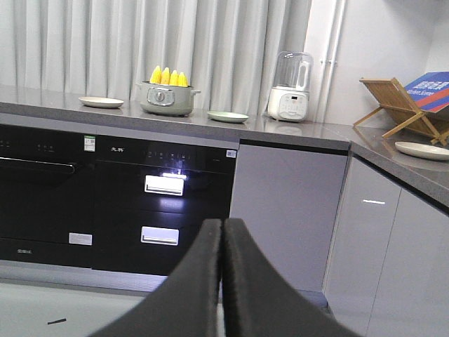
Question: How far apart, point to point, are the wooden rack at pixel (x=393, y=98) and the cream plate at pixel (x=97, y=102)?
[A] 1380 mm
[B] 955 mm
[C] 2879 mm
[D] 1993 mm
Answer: [A]

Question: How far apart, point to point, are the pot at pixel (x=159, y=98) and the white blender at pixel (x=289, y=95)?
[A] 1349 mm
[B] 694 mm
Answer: [B]

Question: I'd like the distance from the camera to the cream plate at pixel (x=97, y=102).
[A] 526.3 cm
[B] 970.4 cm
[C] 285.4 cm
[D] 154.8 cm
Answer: [D]

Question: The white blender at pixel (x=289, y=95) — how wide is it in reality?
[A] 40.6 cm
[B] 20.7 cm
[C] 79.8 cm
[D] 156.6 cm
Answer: [B]

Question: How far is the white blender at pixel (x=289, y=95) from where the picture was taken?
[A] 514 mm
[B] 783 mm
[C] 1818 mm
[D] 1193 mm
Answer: [C]

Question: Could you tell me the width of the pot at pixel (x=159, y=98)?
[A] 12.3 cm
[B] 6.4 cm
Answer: [A]

